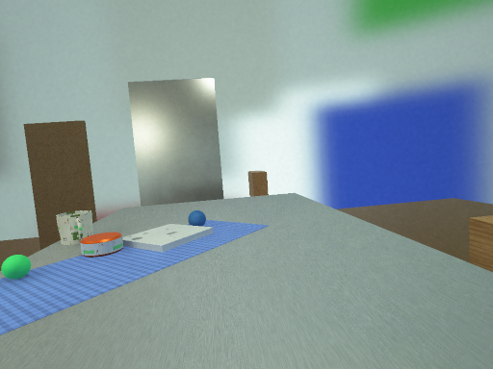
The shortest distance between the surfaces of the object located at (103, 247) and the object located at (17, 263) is 10.0 cm.
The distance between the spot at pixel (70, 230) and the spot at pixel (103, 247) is 18.9 cm.
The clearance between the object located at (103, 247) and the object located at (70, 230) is 6.1 cm.
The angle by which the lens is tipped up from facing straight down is 85°.
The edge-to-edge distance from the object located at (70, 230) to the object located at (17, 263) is 18.0 cm.
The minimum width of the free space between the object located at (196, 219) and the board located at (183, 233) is 0.9 cm.
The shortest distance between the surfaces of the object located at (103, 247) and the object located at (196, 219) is 18.7 cm.
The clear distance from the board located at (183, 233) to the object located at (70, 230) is 9.4 cm.
